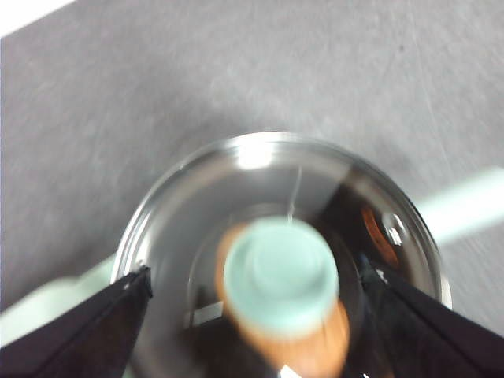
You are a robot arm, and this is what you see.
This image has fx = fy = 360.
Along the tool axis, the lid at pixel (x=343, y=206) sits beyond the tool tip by 8 centimetres.
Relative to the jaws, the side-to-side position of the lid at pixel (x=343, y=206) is 5 centimetres right.
